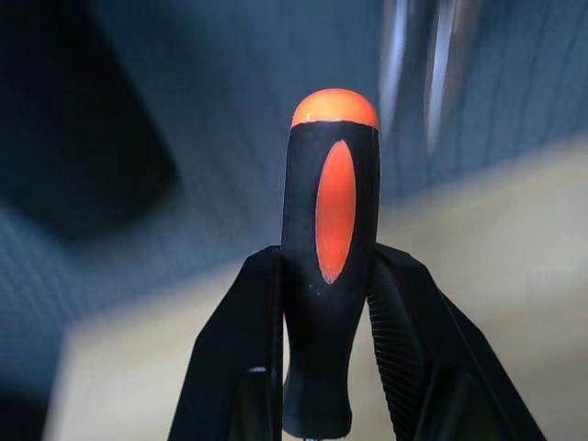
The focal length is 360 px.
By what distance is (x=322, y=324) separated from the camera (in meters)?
0.09

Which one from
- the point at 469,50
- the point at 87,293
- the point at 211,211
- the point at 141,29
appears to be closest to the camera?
the point at 141,29

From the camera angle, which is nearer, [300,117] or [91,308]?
[300,117]

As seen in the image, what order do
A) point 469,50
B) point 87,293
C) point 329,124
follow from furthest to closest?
point 87,293
point 469,50
point 329,124

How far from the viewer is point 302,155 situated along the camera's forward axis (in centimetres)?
8.2

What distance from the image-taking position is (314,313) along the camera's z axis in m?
0.09

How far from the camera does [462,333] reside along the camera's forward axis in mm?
65

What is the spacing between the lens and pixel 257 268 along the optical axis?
81 millimetres

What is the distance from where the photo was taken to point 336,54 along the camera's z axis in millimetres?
193

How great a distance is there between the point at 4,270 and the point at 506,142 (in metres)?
0.37

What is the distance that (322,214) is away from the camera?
0.08 metres

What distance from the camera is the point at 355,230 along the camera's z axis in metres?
0.08

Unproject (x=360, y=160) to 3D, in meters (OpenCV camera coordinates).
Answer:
(0.015, -0.014, 0.081)

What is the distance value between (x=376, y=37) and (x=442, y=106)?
65 millimetres

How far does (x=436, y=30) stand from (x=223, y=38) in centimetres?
11.2

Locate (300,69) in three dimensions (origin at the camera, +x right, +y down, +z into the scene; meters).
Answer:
(0.004, -0.083, 0.196)

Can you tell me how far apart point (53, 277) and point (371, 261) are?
282 millimetres

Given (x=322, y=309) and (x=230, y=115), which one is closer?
(x=322, y=309)

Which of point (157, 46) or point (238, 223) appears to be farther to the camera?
point (238, 223)

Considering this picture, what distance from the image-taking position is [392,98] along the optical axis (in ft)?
0.71

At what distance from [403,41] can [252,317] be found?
7.19 inches

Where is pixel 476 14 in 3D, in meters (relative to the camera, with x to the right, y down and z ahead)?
(0.096, -0.110, 0.189)
